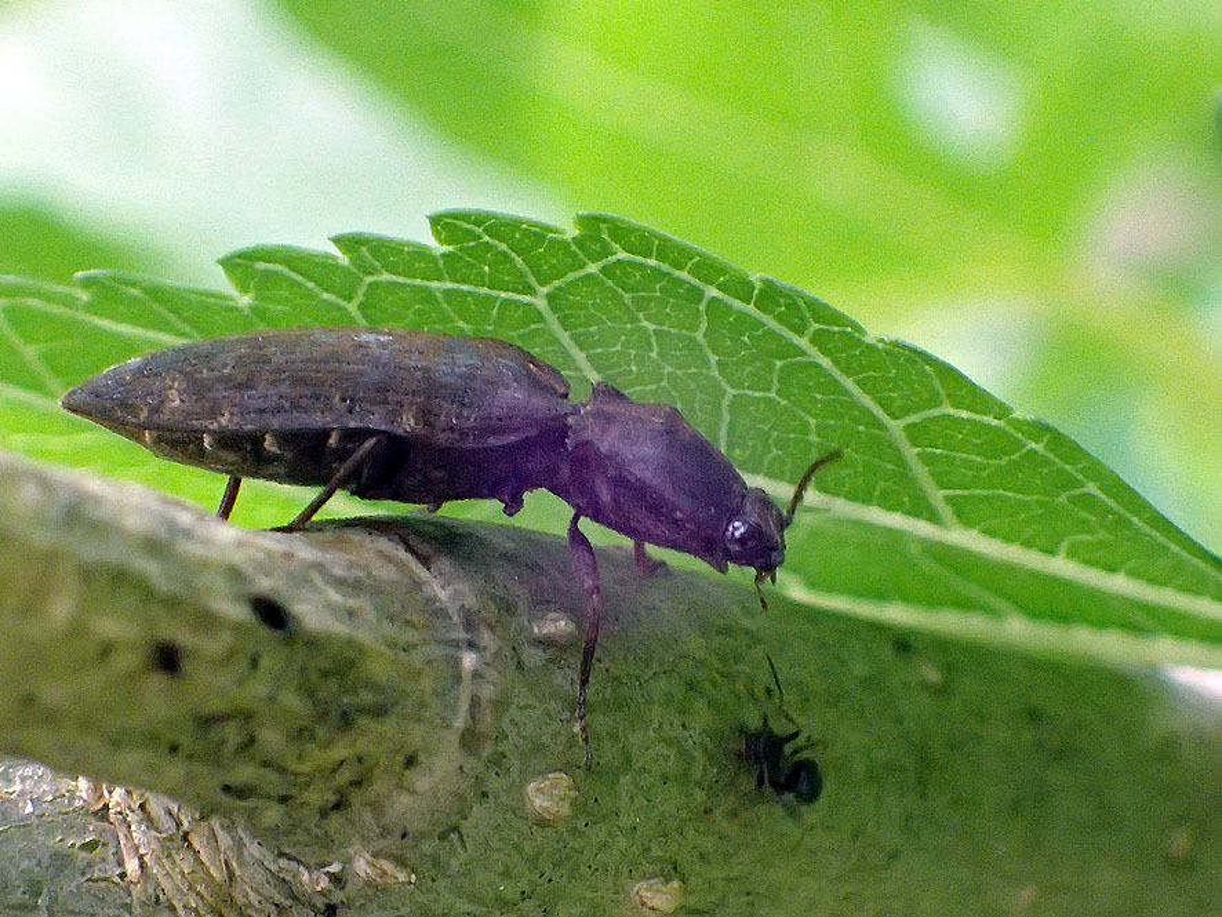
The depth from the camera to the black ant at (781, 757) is 4 cm.
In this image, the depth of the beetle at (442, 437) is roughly 4 cm.
